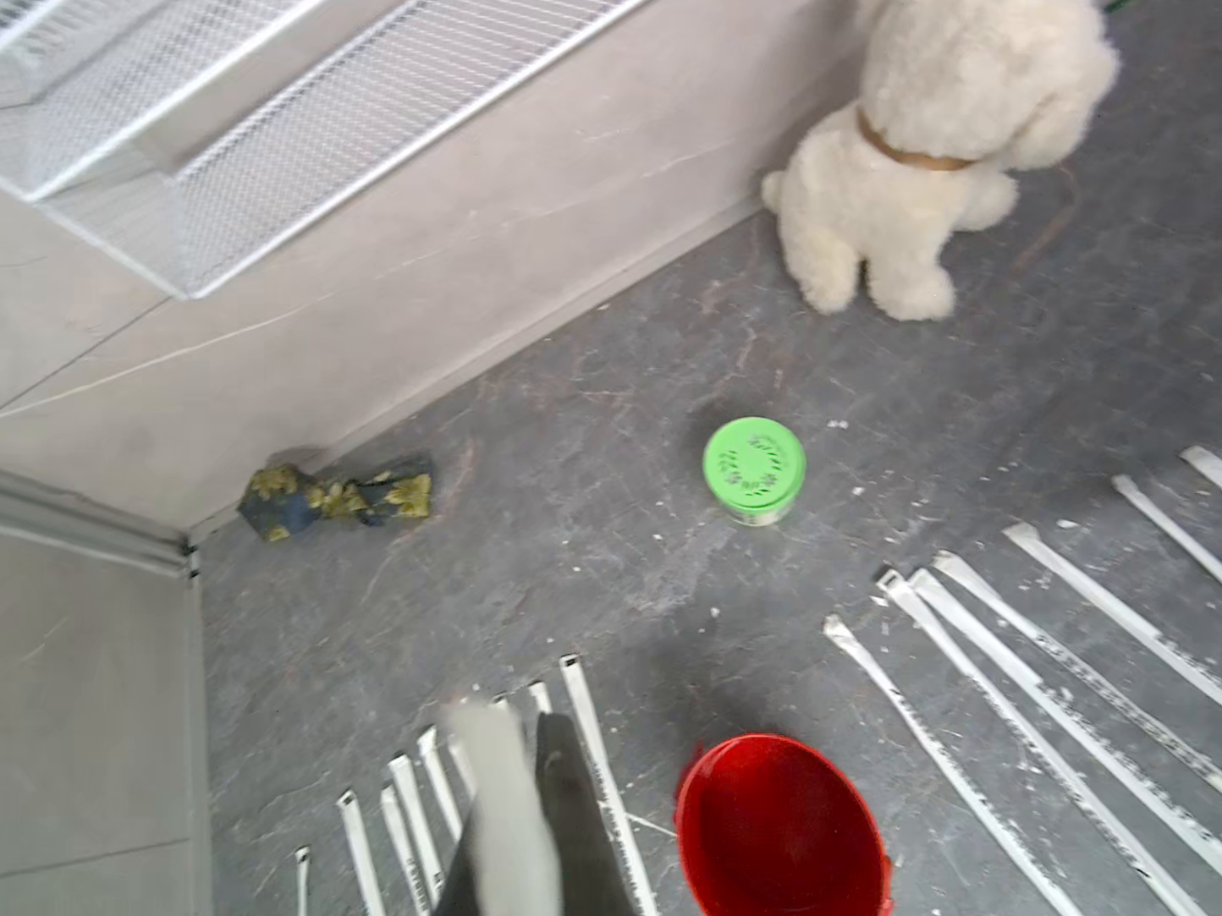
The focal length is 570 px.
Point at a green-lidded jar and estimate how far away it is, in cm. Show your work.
Location: (751, 453)
Endpoints: (720, 502), (792, 433)
Size in the image = sqrt((792 - 720)^2 + (502 - 433)^2) = 100 px
Physical size ≈ 6.9 cm
Distance = focal length * physical size / size in the image = 570 * 6.9 / 100 = 39.3 cm
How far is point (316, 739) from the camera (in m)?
0.51
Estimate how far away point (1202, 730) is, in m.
0.32
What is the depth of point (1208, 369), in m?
0.38
